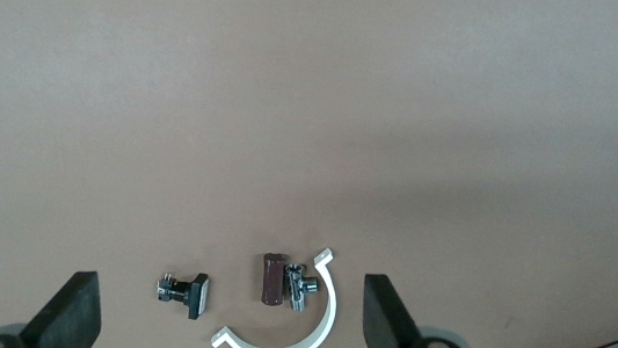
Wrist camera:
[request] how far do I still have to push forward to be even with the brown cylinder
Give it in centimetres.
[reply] around 40.0 cm
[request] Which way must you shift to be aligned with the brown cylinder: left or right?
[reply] right
